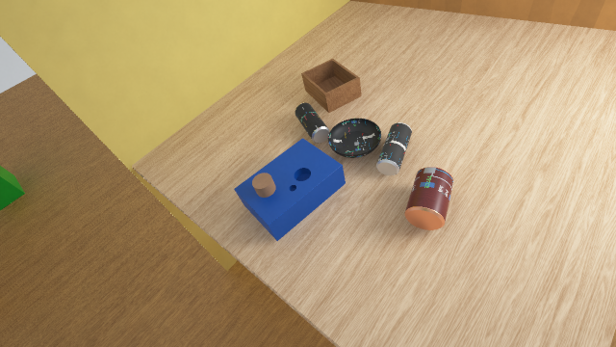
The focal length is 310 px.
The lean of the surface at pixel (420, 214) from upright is 2°.
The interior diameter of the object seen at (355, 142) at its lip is 13.2 cm.
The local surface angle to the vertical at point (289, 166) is 90°.
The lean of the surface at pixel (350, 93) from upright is 0°.
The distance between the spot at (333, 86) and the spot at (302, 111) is 18.9 cm.
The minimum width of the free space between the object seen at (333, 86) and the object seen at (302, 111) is 3.8 cm.
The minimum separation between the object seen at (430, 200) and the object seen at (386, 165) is 4.2 cm.
